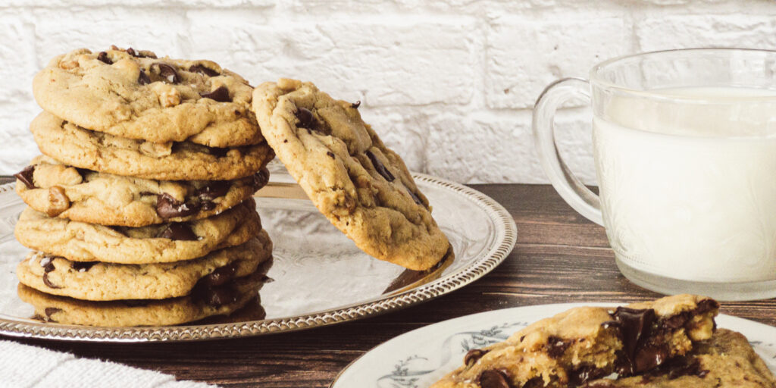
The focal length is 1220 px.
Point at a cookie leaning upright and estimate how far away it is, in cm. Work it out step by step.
Location: (349, 172)
Opposite edges: (264, 84), (434, 264)
Size in pixels = sqrt((434 - 264)**2 + (264 - 84)**2) = 248 px
Real size ~ 9.1 cm
Distance from the camera = focal length * real size / size in pixels = 1220 * 9.1 / 248 = 44.8 cm
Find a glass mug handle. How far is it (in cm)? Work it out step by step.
Location: (552, 153)
Opposite edges: (550, 85), (580, 214)
Size in pixels = sqrt((580 - 550)**2 + (214 - 85)**2) = 132 px
Real size ~ 5.3 cm
Distance from the camera = focal length * real size / size in pixels = 1220 * 5.3 / 132 = 49.0 cm
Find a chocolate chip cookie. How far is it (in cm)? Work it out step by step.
Location: (142, 275)
Opposite edges: (21, 282), (270, 256)
Size in pixels = sqrt((270 - 21)**2 + (282 - 256)**2) = 250 px
Real size ~ 8.9 cm
Distance from the camera = focal length * real size / size in pixels = 1220 * 8.9 / 250 = 43.4 cm
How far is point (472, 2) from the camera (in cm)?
60.4
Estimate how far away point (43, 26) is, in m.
0.625
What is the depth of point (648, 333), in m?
0.354
